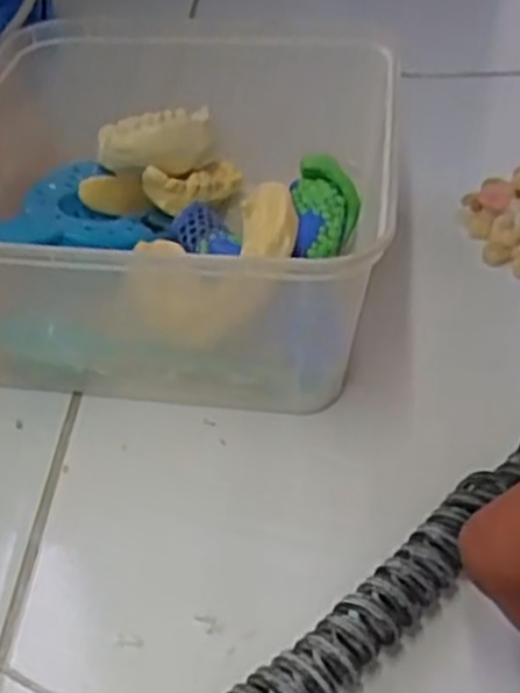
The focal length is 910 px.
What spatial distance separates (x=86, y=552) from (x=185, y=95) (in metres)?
0.204

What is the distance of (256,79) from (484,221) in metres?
0.110

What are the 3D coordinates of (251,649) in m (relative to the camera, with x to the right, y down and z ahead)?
(-0.003, 0.081, 0.247)

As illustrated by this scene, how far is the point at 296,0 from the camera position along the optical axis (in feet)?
3.307

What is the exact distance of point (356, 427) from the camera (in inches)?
12.34

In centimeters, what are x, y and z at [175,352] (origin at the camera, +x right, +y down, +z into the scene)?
(-2.8, 0.2, 29.3)

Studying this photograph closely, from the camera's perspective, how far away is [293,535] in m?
0.278

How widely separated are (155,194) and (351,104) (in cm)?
9.0

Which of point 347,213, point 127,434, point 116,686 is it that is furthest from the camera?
point 347,213

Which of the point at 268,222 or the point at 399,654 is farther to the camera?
the point at 268,222

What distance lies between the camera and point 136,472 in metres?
0.293

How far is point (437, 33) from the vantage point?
1.119 m

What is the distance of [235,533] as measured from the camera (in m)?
0.276

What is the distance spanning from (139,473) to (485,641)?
113 millimetres

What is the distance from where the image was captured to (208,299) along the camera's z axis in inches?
10.57

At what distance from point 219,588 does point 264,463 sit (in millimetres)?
49

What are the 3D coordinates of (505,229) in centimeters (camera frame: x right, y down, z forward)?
(9.6, -4.7, 37.1)

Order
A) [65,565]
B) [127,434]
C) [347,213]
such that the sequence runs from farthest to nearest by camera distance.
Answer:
[347,213] > [127,434] > [65,565]

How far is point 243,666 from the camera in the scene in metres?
0.243

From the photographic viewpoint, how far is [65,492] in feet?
0.939

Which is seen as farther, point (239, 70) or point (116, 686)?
point (239, 70)

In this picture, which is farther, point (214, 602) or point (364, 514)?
point (364, 514)
